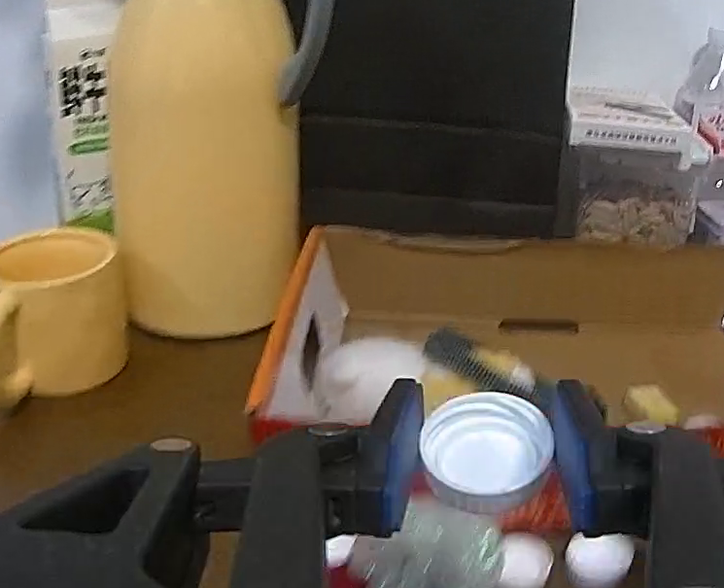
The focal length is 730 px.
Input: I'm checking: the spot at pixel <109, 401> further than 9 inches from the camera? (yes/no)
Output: Yes.
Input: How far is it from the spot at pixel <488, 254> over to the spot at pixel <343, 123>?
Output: About 7.1 inches.
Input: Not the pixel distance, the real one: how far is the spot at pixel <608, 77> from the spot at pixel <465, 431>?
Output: About 23.5 inches.
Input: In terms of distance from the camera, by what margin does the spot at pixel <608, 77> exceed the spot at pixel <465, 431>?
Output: About 19.9 inches.
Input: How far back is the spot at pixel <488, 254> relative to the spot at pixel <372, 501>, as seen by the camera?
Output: About 15.5 inches.
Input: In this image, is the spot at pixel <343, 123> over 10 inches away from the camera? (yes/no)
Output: Yes.
